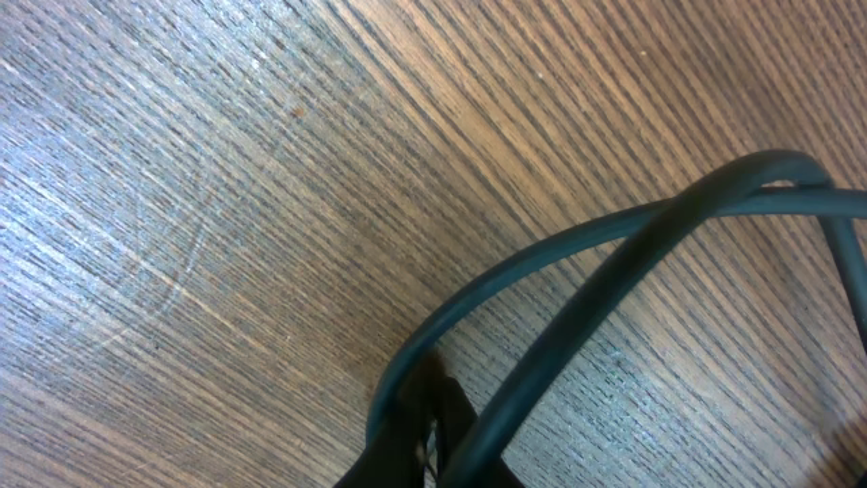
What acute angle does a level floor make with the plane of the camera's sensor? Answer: 15°
